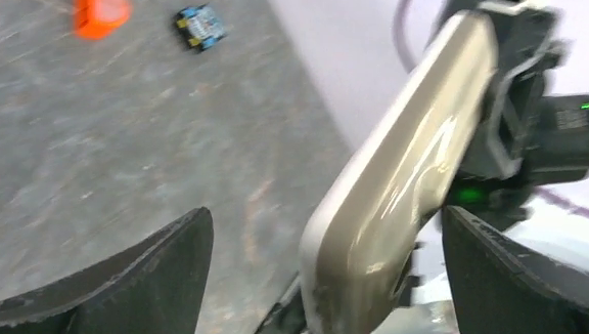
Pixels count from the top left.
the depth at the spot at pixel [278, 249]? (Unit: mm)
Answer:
About 579 mm
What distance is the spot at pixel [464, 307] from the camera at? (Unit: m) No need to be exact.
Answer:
About 0.12 m
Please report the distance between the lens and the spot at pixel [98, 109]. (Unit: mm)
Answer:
About 445 mm
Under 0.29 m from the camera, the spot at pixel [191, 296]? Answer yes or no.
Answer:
Yes
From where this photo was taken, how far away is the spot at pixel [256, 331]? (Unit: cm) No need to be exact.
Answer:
About 51 cm
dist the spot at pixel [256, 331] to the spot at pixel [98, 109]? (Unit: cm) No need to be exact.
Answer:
About 29 cm
